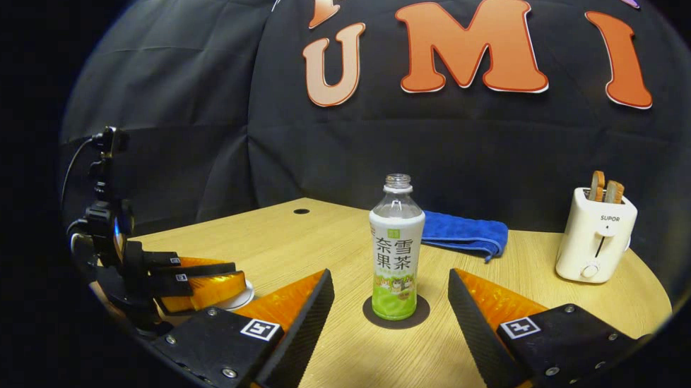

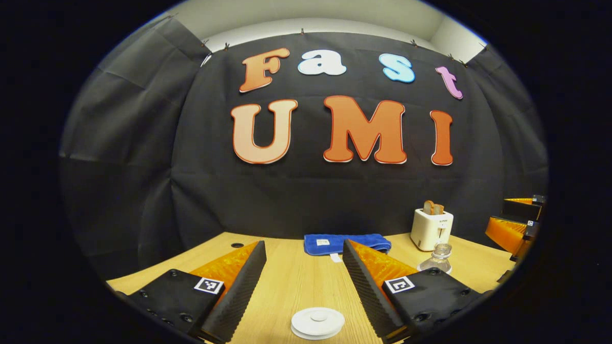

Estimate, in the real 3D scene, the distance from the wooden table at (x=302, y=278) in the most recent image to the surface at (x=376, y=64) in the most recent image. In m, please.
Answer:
~1.098 m
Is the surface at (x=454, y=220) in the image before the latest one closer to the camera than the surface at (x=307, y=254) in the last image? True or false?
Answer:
True
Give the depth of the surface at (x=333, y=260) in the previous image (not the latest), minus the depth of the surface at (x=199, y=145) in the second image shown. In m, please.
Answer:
-0.226 m
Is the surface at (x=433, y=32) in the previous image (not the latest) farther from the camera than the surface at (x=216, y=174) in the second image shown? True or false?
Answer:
False
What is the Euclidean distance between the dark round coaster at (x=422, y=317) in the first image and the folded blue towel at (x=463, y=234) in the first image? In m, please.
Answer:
~0.243 m
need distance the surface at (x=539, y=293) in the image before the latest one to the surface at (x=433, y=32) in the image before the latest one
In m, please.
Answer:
~0.666 m
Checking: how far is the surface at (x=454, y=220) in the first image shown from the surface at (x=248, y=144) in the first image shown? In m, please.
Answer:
~0.957 m
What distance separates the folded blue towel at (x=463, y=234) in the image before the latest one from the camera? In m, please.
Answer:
~0.418 m
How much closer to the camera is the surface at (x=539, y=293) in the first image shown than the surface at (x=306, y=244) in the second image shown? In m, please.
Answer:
0.388 m
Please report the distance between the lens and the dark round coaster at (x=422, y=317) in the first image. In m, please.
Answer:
~0.249 m
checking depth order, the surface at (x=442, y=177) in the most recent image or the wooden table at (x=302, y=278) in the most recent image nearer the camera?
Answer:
The wooden table at (x=302, y=278) in the most recent image
